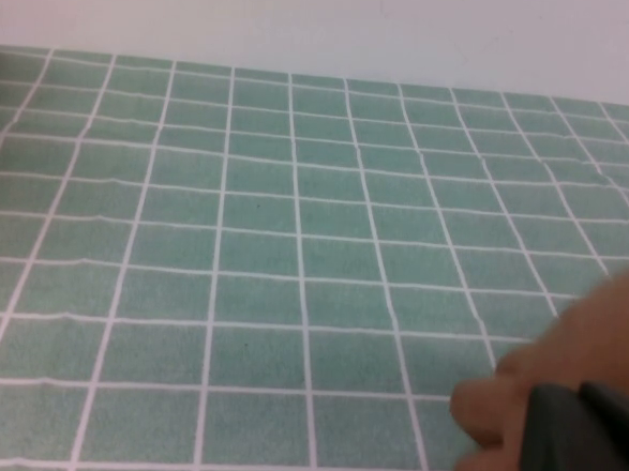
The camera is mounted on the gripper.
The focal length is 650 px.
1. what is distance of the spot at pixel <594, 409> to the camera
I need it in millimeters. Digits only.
101
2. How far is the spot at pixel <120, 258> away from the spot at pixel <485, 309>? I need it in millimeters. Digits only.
210
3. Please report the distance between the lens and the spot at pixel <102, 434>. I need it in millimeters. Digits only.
278
